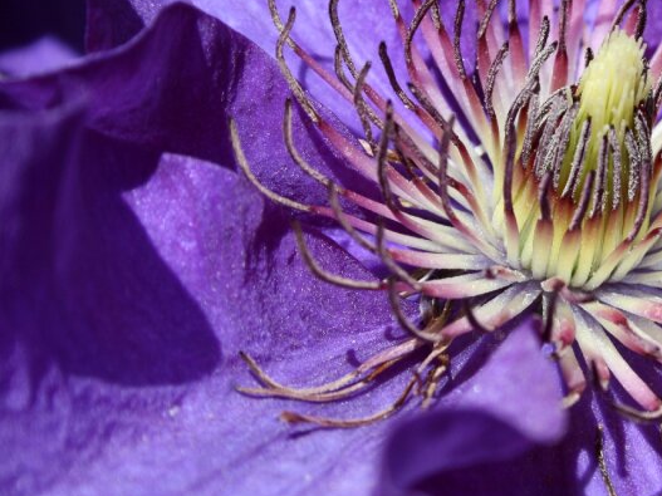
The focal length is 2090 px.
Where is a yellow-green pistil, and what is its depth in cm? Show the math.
Location: (588, 168)
Endpoints: (555, 276), (626, 33)
Apparent size = √((626 - 555)² + (276 - 33)²) = 253 px
Actual size ≈ 1.5 cm
Distance from the camera = focal length × actual size / apparent size = 2090 × 1.5 / 253 = 12.4 cm
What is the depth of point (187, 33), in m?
0.113
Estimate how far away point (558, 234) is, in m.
0.125
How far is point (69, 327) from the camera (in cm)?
10.6
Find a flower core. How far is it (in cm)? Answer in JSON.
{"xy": [573, 162], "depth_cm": 12.6}
